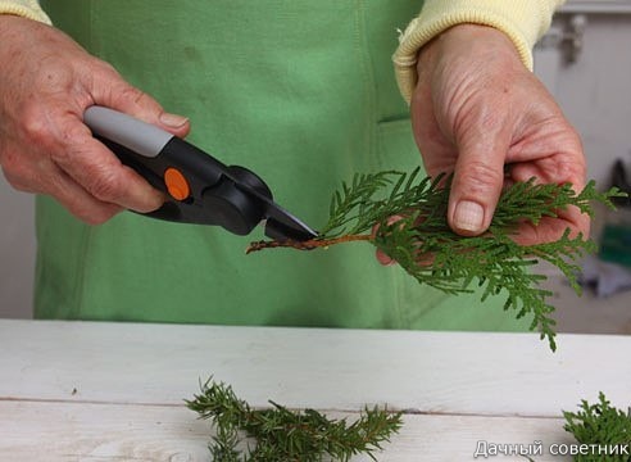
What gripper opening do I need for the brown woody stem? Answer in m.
About 0.004 meters.
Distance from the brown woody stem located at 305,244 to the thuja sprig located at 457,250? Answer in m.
About 0.090 meters, straight-line.
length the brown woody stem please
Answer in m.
I'd say 0.073 meters.
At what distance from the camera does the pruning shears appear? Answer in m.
Maybe 0.679 meters.
